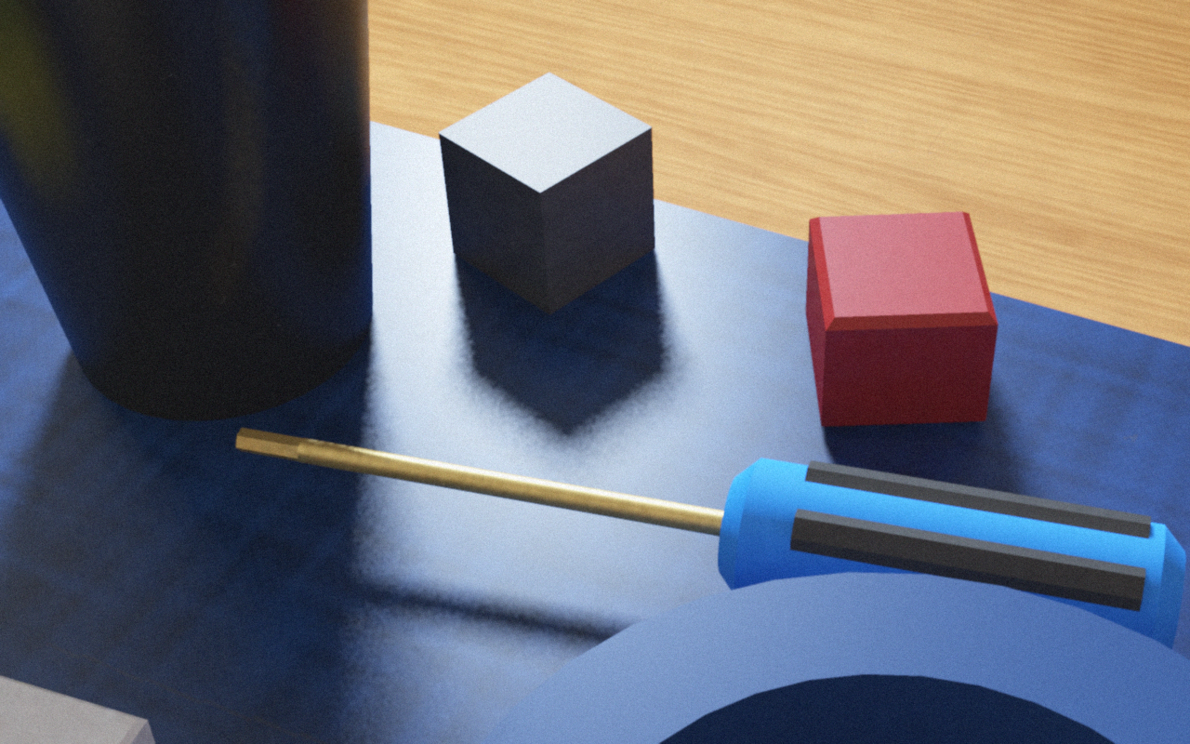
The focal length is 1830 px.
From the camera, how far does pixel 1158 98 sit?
1493 millimetres

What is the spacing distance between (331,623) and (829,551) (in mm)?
71

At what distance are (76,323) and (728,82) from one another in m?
1.295

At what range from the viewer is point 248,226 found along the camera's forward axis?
26.3cm

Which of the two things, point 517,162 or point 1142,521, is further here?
point 517,162

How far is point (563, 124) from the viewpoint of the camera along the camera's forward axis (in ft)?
0.994

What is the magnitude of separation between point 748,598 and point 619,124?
105 mm

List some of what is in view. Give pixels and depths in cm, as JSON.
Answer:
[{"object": "cube", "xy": [549, 191], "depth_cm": 29.0}, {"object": "block", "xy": [899, 319], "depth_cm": 26.7}]

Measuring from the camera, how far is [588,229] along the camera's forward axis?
302 millimetres

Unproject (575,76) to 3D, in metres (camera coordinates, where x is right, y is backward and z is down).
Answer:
(-0.017, -1.557, -0.252)

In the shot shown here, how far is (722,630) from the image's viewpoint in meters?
0.220

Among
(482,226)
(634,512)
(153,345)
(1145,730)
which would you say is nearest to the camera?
(1145,730)

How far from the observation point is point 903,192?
1.411 m

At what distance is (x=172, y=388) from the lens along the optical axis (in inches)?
11.16

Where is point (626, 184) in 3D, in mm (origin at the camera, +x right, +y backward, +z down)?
(5, -303, -31)

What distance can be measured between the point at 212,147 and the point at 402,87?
1.328 m

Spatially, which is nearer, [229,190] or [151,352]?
[229,190]

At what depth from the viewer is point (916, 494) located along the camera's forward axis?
241 millimetres
